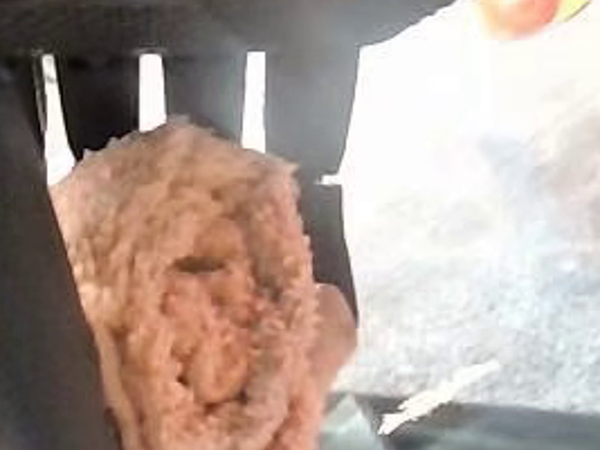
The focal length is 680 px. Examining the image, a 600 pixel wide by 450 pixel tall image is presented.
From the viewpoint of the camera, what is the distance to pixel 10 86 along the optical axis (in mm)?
63

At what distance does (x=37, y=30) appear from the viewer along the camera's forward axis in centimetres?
6.5

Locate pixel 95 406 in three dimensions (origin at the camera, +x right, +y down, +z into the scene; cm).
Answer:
(-2.4, 2.2, 7.7)

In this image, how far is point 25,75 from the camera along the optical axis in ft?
0.223

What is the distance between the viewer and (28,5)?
0.201 feet

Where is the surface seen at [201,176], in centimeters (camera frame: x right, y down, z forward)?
(-1.3, -0.6, 8.8)

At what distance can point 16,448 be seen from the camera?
0.067 metres

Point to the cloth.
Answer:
(198, 336)

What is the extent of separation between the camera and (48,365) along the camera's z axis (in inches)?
2.68

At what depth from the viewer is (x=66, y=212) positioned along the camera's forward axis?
3.44 inches

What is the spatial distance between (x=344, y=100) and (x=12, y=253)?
0.058 meters

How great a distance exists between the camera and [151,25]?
7.0cm

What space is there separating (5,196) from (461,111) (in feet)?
1.338
